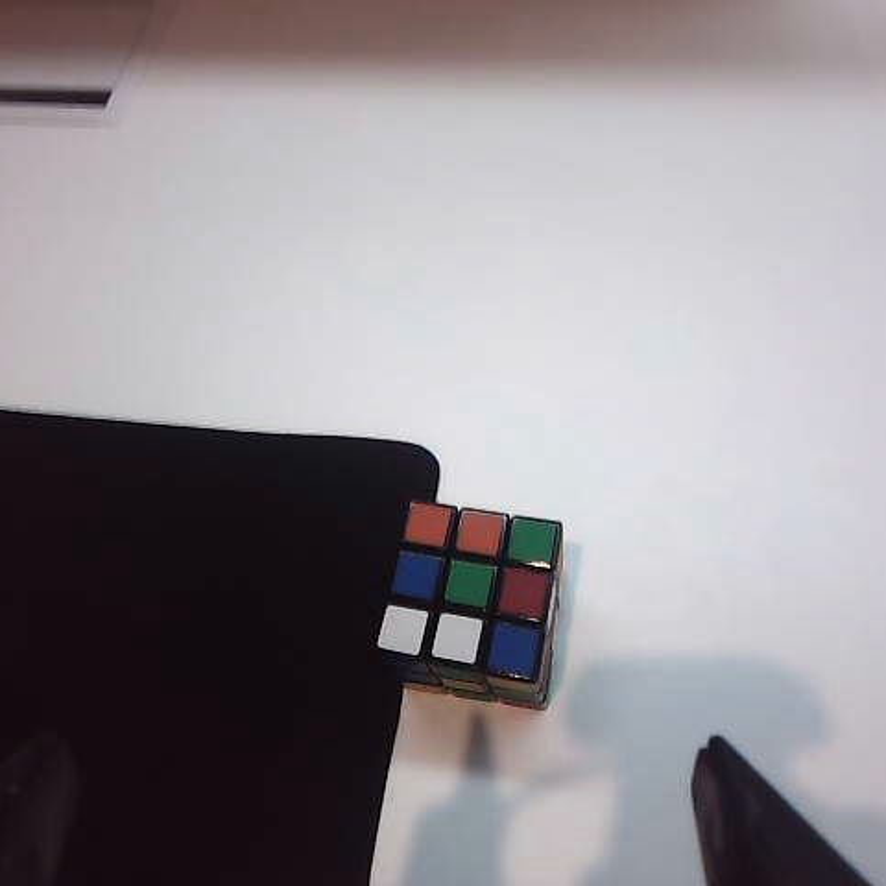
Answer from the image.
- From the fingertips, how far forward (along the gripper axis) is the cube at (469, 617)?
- To be level with the cube at (469, 617), the gripper must still advance 14.8 cm.
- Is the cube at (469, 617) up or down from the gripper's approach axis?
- For pointing at the cube at (469, 617), the required vertical shift in the end effector's frame is down.
